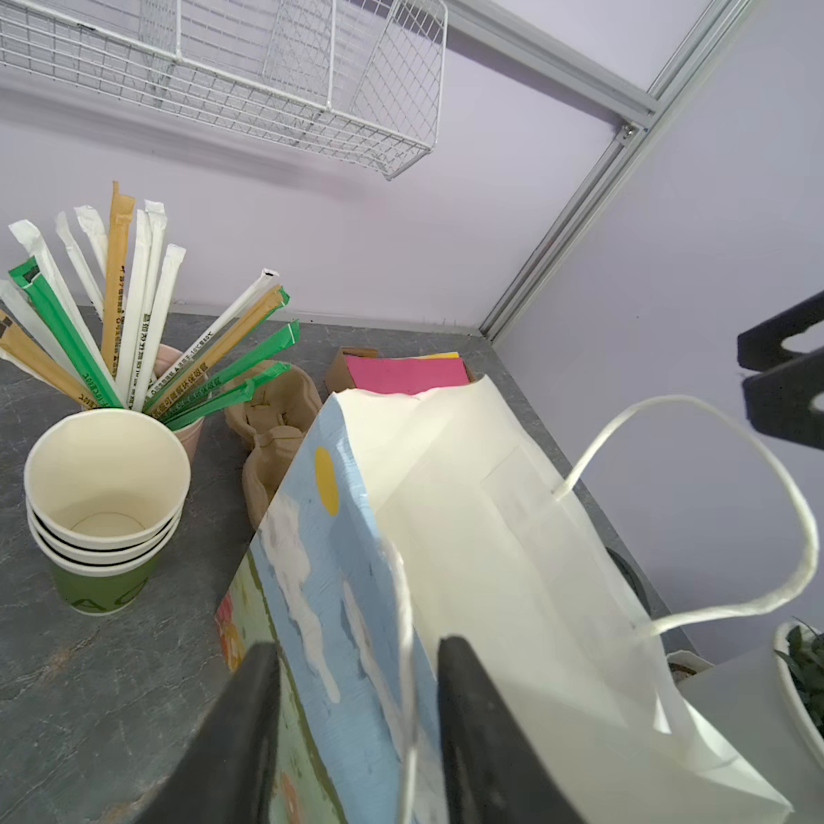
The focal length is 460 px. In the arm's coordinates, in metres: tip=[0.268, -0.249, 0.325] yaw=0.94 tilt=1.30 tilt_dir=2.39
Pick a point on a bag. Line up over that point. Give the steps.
Bag: at (450, 482)
Spot straight below the gripper: below the image
Gap right in the image ≈ 0.107 m
Gap up in the image ≈ 0.141 m
Image right, in the arm's axes = (cos(yaw), sin(yaw)) = (cos(0.94), sin(0.94)) = (0.590, 0.808)
Image up, in the arm's axes = (-sin(yaw), cos(yaw)) = (-0.808, 0.590)
Move = gap right × image right + gap up × image up = 0.107 × (0.590, 0.808) + 0.141 × (-0.808, 0.590) = (-0.051, 0.170) m
Goal = tip + move = (0.268, -0.249) + (-0.051, 0.170) = (0.217, -0.079) m
Length of the move = √((-0.051)² + 0.170²) = 0.177 m
Lined up before moving (within 0.02 m)? 0.177 ≥ 0.02, so no
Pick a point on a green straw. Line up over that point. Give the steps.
Green straw: at (24, 272)
Spot straight below the gripper: below the image
Gap right in the image ≈ -0.145 m
Gap up in the image ≈ 0.185 m
Image right, in the arm's axes = (cos(yaw), sin(yaw)) = (cos(0.94), sin(0.94)) = (0.590, 0.808)
Image up, in the arm's axes = (-sin(yaw), cos(yaw)) = (-0.808, 0.590)
Move = gap right × image right + gap up × image up = -0.145 × (0.590, 0.808) + 0.185 × (-0.808, 0.590) = (-0.235, -0.008) m
Goal = tip + move = (0.268, -0.249) + (-0.235, -0.008) = (0.033, -0.257) m
Length of the move = √((-0.235)² + (-0.008)²) = 0.235 m
Lined up before moving (within 0.02 m)? 0.235 ≥ 0.02, so no
